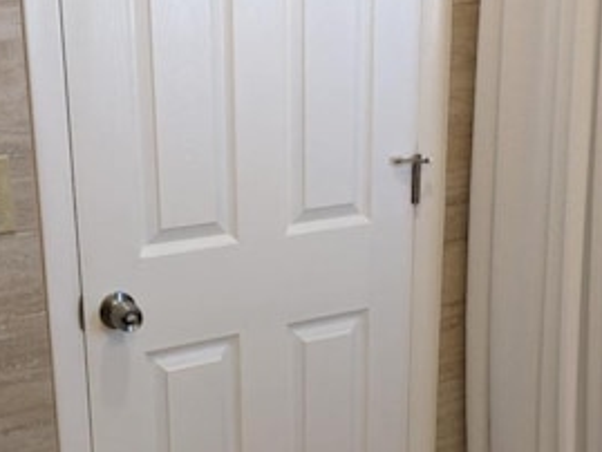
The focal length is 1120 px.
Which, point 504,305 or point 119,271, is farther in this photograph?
point 504,305

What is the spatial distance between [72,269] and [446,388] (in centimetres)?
88

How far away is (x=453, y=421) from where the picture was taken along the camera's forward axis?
232cm

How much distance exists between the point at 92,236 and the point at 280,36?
46cm

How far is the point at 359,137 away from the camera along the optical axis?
6.72 ft

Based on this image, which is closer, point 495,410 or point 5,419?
point 5,419

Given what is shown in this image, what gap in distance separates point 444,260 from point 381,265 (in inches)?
6.6

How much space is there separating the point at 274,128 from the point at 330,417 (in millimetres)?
580

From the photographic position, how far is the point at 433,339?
2.25m

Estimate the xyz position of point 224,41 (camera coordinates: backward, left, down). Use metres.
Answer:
(-1.86, 0.12, -0.30)

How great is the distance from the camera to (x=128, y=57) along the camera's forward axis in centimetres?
178

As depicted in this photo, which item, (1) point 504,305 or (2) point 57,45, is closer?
(2) point 57,45

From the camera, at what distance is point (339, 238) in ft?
6.78

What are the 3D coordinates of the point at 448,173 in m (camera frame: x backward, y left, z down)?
(-2.20, -0.29, -0.10)

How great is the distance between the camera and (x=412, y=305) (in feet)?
7.22

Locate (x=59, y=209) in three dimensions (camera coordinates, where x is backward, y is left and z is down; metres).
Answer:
(-1.75, 0.38, -0.02)

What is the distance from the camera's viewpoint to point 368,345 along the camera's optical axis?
84.9 inches

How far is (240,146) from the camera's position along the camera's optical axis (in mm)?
1912

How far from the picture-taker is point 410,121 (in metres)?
2.11

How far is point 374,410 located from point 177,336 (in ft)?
1.60

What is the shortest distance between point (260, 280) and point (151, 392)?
28 centimetres
